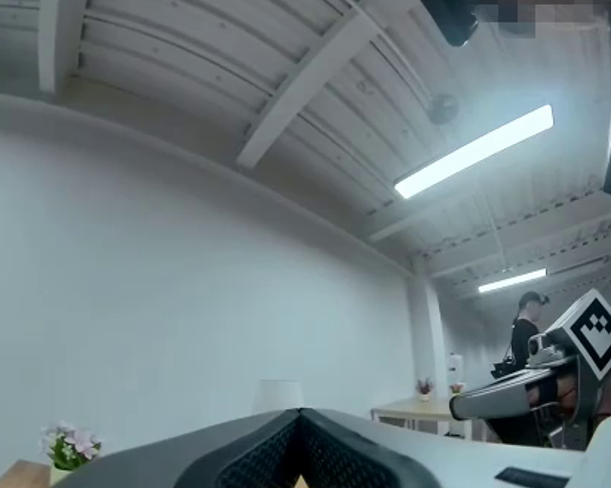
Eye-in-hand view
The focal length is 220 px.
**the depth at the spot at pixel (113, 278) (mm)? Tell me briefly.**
The z-distance from the camera to the spot at pixel (113, 278) is 1016 mm.

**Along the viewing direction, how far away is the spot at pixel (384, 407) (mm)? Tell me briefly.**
Measured from the camera, the spot at pixel (384, 407) is 1710 mm away.

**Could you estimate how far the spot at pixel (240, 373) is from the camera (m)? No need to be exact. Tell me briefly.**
The spot at pixel (240, 373) lies at roughly 1.21 m from the camera.

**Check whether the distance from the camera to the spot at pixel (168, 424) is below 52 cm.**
No

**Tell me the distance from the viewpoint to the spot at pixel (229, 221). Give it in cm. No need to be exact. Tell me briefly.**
Measured from the camera, the spot at pixel (229, 221) is 160 cm away.

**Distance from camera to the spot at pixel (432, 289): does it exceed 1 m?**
Yes

